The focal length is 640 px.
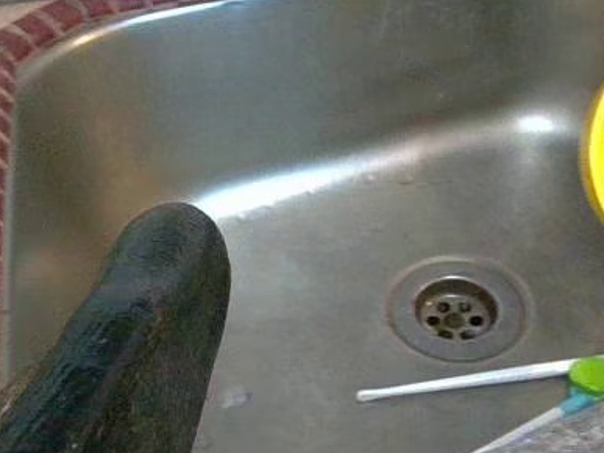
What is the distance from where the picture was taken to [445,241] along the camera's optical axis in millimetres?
409

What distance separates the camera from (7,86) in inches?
11.71

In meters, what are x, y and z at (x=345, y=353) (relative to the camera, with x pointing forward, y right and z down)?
(0.354, 0.025, 0.072)

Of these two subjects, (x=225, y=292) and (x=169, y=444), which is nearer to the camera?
(x=169, y=444)

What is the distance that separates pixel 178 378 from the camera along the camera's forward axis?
0.079 m

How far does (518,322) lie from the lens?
1.175 feet

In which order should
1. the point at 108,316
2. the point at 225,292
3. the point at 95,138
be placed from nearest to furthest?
the point at 108,316 < the point at 225,292 < the point at 95,138

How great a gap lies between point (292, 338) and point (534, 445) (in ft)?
0.853

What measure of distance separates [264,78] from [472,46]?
5.85 inches

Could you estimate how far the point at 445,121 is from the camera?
18.16 inches

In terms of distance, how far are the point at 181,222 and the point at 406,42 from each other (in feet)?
1.155

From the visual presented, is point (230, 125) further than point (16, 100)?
Yes

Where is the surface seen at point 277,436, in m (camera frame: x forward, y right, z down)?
(0.320, -0.012, 0.106)

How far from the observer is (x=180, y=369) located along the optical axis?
0.080 meters

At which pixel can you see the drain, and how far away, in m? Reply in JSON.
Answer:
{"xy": [453, 311], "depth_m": 0.372}

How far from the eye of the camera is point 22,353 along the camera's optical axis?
0.617 feet

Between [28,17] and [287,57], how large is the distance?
14.1cm

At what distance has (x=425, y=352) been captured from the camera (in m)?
0.350
